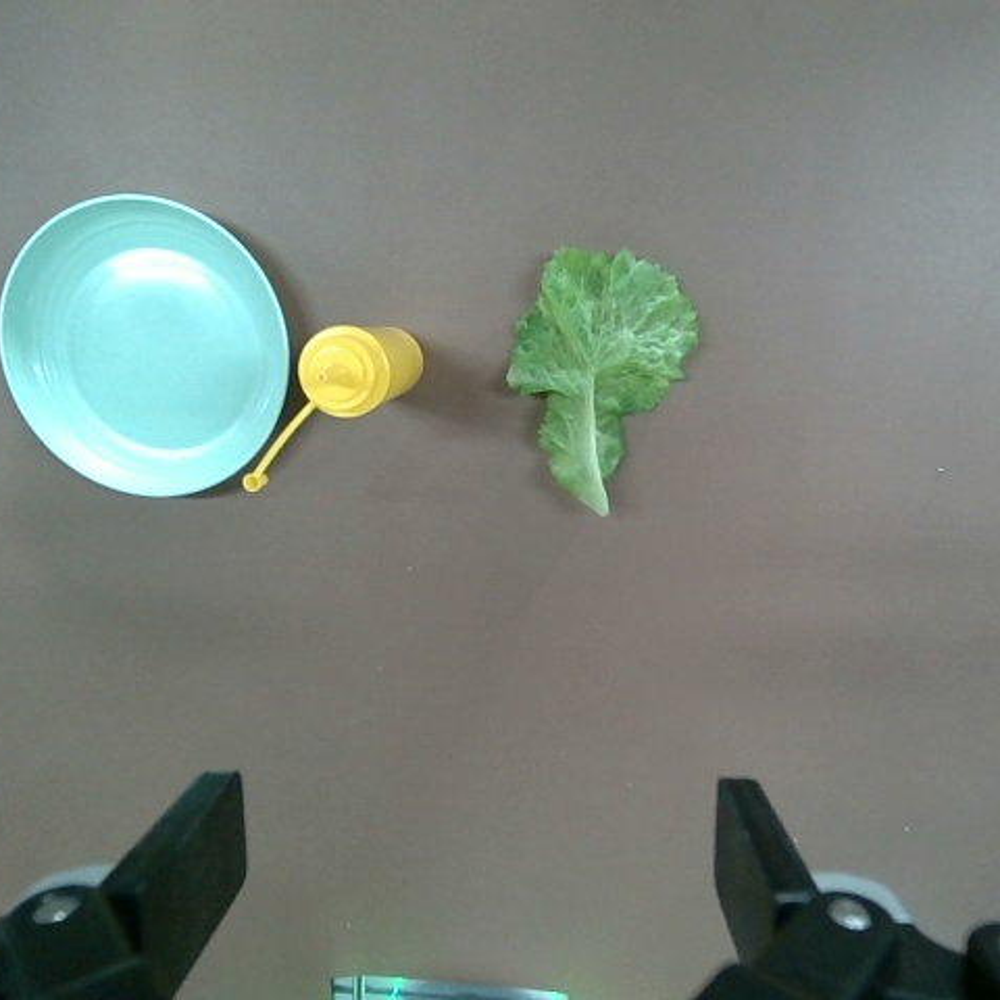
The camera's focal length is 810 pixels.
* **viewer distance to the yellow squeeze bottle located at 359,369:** 16.1in
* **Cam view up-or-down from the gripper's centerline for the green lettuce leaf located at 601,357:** Up
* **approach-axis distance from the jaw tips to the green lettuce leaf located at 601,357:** 15.0in
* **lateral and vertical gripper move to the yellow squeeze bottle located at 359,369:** 3.1in to the left and 3.9in up
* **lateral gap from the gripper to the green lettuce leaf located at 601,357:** 2.1in to the right
